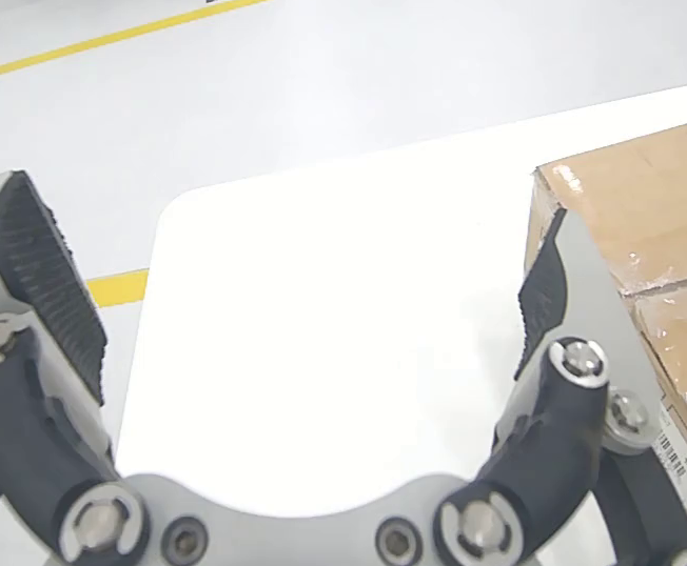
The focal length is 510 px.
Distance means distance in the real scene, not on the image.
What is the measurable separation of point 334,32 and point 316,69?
0.614 feet

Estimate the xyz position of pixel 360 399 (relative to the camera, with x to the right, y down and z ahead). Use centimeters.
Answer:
(1.2, 8.4, 39.1)

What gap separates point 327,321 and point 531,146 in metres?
0.238

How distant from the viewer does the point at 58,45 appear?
5.780 ft

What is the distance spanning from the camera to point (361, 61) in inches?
55.94

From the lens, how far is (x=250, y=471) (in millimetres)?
385

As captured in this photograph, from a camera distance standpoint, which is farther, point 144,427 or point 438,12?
point 438,12

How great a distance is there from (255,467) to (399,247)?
20.1 cm

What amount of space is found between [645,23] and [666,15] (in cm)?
6.9

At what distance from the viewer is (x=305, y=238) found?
0.447 meters

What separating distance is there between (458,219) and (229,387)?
0.760ft

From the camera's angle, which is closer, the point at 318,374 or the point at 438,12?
the point at 318,374

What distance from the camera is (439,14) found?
57.72 inches

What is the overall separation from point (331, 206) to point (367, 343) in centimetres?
12.8

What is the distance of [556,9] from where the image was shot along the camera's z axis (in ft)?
4.546

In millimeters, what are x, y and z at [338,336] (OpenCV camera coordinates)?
(-4, 41, 410)

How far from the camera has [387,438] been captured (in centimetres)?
37.8

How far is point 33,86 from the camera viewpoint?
5.409 feet

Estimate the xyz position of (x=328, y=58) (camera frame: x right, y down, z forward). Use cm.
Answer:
(-4.1, -68.2, 145.6)

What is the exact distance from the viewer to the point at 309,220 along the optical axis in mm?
453
